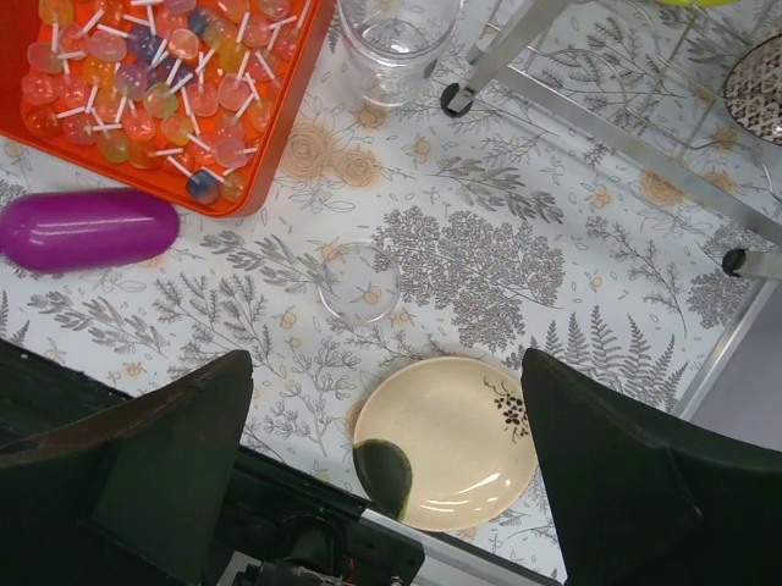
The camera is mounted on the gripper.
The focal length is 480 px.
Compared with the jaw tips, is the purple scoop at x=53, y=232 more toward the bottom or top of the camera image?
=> Top.
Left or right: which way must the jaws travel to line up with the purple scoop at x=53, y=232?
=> Left.
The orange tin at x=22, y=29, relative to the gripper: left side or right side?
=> Left.
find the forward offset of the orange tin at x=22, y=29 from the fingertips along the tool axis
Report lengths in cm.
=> About 26.1 cm.
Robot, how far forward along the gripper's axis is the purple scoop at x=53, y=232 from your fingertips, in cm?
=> About 16.1 cm.
